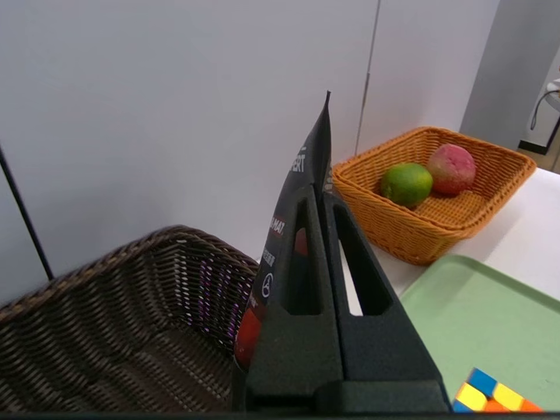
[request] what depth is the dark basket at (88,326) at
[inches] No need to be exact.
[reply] About 12 inches
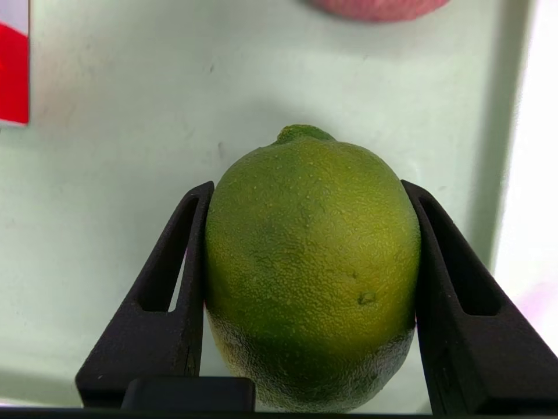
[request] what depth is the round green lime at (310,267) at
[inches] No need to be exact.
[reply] About 3 inches
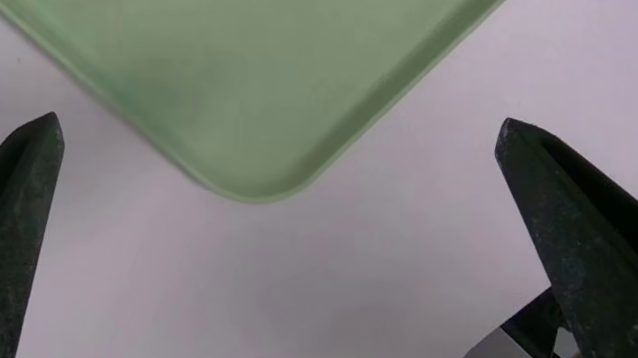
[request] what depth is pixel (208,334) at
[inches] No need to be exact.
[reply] About 11 inches
